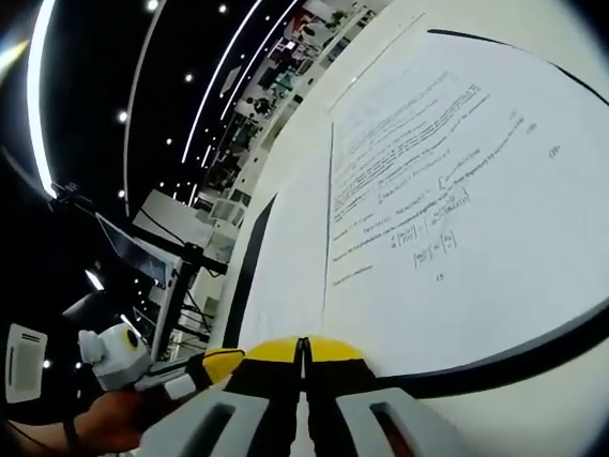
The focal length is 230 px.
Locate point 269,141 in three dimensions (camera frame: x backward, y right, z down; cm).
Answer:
(-267.7, -43.6, -109.3)

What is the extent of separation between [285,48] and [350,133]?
5.164 m

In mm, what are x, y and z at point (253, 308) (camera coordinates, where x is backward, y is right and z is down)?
(-253, -61, 95)

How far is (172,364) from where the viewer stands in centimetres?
20.1

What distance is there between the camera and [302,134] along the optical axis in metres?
0.494

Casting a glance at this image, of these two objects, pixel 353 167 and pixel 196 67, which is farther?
pixel 196 67

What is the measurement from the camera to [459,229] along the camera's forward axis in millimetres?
73

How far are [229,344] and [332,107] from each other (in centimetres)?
43.3

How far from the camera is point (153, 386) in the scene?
5.77 inches

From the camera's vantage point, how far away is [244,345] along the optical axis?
22.7cm

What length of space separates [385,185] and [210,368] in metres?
0.235

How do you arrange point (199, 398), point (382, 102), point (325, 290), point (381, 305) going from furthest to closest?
1. point (382, 102)
2. point (325, 290)
3. point (381, 305)
4. point (199, 398)

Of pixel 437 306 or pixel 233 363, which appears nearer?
pixel 437 306

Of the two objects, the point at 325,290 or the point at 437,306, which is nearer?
the point at 437,306

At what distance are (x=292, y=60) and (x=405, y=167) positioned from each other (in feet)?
16.093

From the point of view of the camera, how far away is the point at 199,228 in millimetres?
4126

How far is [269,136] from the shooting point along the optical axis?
270.6cm

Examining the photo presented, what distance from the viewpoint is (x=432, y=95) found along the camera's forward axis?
0.385ft

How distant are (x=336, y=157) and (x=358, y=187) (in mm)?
80

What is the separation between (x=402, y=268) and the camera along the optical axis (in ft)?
0.306

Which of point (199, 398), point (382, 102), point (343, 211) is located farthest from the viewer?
point (382, 102)

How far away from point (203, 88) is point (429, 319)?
552.1cm

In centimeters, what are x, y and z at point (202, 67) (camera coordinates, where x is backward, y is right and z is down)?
(-341.0, -202.4, -331.5)
